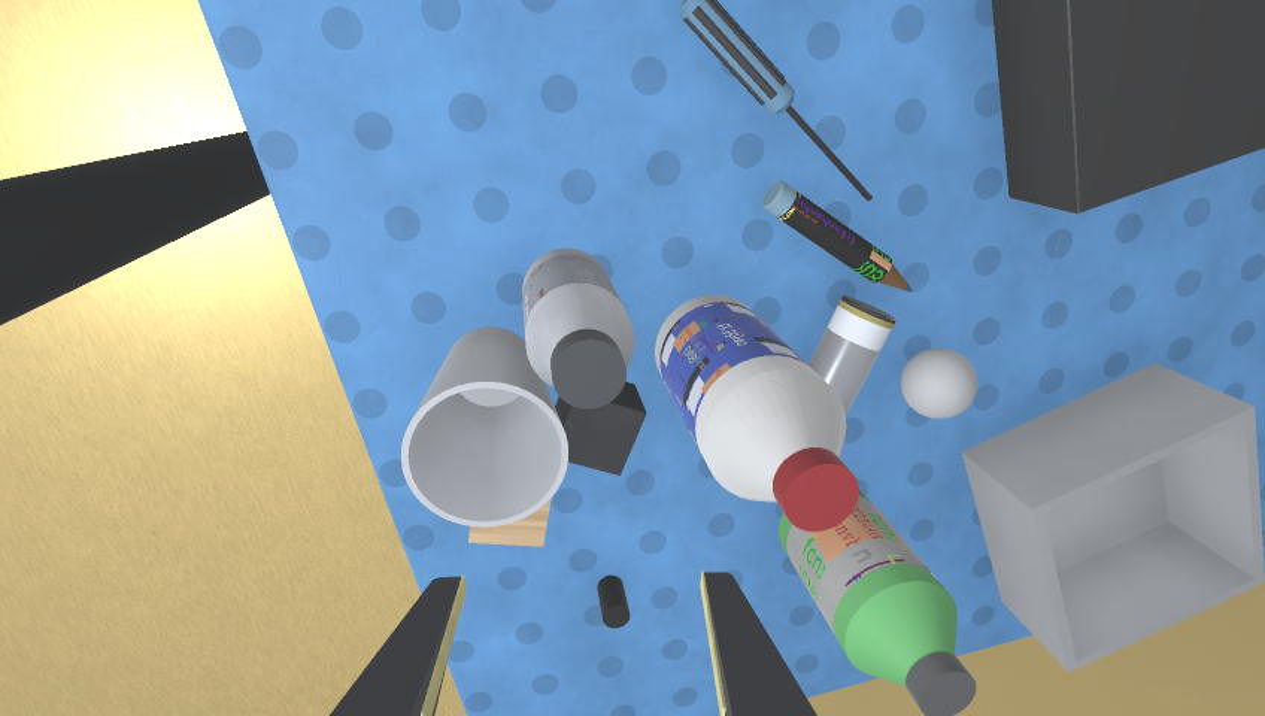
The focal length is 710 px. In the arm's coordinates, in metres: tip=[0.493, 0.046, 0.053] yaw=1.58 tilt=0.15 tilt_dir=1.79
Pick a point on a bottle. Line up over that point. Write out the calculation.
Bottle: at (576, 328)
Going straight down, the gripper lands at: (553, 380)
Gap right in the picture ≈ 0.011 m
Gap up in the picture ≈ 0.015 m
Picture right, in the arm's axes = (cos(yaw), sin(yaw)) = (cos(1.58), sin(1.58)) = (-0.009, 1.000)
Picture up, in the arm's axes = (-sin(yaw), cos(yaw)) = (-1.000, -0.009)
Move = gap right × picture right + gap up × picture up = 0.011 × (-0.009, 1.000) + 0.015 × (-1.000, -0.009) = (-0.015, 0.011) m
Target = tip + move = (0.493, 0.046) + (-0.015, 0.011) = (0.478, 0.057) m
Distance to move = √((-0.015)² + 0.011²) = 0.019 m
Lined up to begin with (within 0.02 m)? 0.019 < 0.02, so yes
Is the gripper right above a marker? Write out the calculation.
Marker: at (831, 236)
Going straight down, the gripper lands at: (553, 380)
Gap right in the picture ≈ 0.159 m
Gap up in the picture ≈ 0.031 m
Picture right, in the arm's axes = (cos(yaw), sin(yaw)) = (cos(1.58), sin(1.58)) = (-0.009, 1.000)
Picture up, in the arm's axes = (-sin(yaw), cos(yaw)) = (-1.000, -0.009)
Move = gap right × picture right + gap up × picture up = 0.159 × (-0.009, 1.000) + 0.031 × (-1.000, -0.009) = (-0.032, 0.159) m
Target = tip + move = (0.493, 0.046) + (-0.032, 0.159) = (0.461, 0.205) m
Distance to move = √((-0.032)² + 0.159²) = 0.162 m
Lined up (within 0.02 m)? 0.162 ≥ 0.02, so no
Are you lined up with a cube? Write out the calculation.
Cube: at (603, 430)
Going straight down, the gripper lands at: (553, 380)
Gap right in the picture ≈ 0.029 m
Gap up in the picture ≈ -0.066 m
Picture right, in the arm's axes = (cos(yaw), sin(yaw)) = (cos(1.58), sin(1.58)) = (-0.009, 1.000)
Picture up, in the arm's axes = (-sin(yaw), cos(yaw)) = (-1.000, -0.009)
Move = gap right × picture right + gap up × picture up = 0.029 × (-0.009, 1.000) + (-0.066) × (-1.000, -0.009) = (0.066, 0.030) m
Target = tip + move = (0.493, 0.046) + (0.066, 0.030) = (0.559, 0.076) m
Distance to move = √(0.066² + 0.030²) = 0.072 m
Lined up (within 0.02 m)? 0.072 ≥ 0.02, so no
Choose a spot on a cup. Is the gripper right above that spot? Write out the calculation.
Cup: at (485, 434)
Going straight down, the gripper lands at: (553, 380)
Gap right in the picture ≈ -0.034 m
Gap up in the picture ≈ -0.067 m
Picture right, in the arm's axes = (cos(yaw), sin(yaw)) = (cos(1.58), sin(1.58)) = (-0.009, 1.000)
Picture up, in the arm's axes = (-sin(yaw), cos(yaw)) = (-1.000, -0.009)
Move = gap right × picture right + gap up × picture up = -0.034 × (-0.009, 1.000) + (-0.067) × (-1.000, -0.009) = (0.067, -0.033) m
Target = tip + move = (0.493, 0.046) + (0.067, -0.033) = (0.560, 0.013) m
Distance to move = √(0.067² + (-0.033)²) = 0.075 m
Lined up (within 0.02 m)? 0.075 ≥ 0.02, so no
